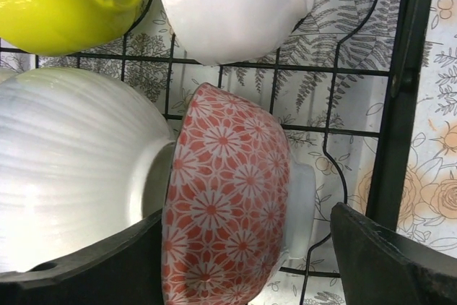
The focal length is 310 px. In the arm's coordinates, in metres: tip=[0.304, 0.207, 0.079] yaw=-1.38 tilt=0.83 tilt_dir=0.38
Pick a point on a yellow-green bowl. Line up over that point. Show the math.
Yellow-green bowl: pixel (55, 24)
Spot straight below the gripper: (255, 209)
Error right in the image: about -0.102 m
Error up in the image: about 0.092 m
Image right, in the arm's axes = (cos(yaw), sin(yaw)) = (cos(-1.38), sin(-1.38)) = (0.190, -0.982)
Image up, in the arm's axes = (-sin(yaw), cos(yaw)) = (0.982, 0.190)
Move = error right * image right + error up * image up = -0.102 * (0.190, -0.982) + 0.092 * (0.982, 0.190) = (0.071, 0.118) m
Target = tip + move = (0.304, 0.207) + (0.071, 0.118) = (0.375, 0.325) m
Length of the move = sqrt(0.071^2 + 0.118^2) = 0.138 m
Lined up to begin with (within 0.02 m)? 0.138 >= 0.02, so no
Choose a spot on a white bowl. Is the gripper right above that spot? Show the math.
White bowl: pixel (59, 158)
Spot straight below the gripper: (255, 209)
Error right in the image: about -0.070 m
Error up in the image: about 0.025 m
Image right, in the arm's axes = (cos(yaw), sin(yaw)) = (cos(-1.38), sin(-1.38)) = (0.190, -0.982)
Image up, in the arm's axes = (-sin(yaw), cos(yaw)) = (0.982, 0.190)
Move = error right * image right + error up * image up = -0.070 * (0.190, -0.982) + 0.025 * (0.982, 0.190) = (0.011, 0.073) m
Target = tip + move = (0.304, 0.207) + (0.011, 0.073) = (0.315, 0.280) m
Length of the move = sqrt(0.011^2 + 0.073^2) = 0.074 m
Lined up (within 0.02 m)? 0.074 >= 0.02, so no
